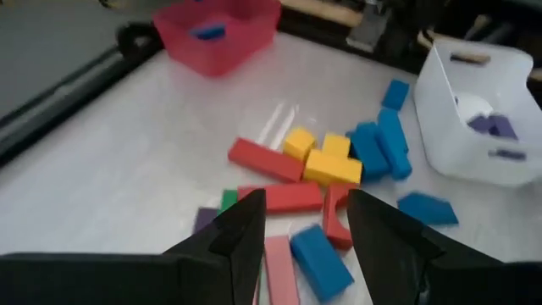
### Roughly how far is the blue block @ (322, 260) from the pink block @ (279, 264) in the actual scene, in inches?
1.5 inches.

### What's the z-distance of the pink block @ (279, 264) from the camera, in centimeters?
25.0 centimeters.

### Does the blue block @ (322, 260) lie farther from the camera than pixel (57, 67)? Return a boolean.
False

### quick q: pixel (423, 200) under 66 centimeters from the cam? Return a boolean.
True

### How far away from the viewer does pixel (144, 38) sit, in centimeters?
45.4 centimeters.

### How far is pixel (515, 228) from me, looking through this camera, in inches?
12.1 inches.

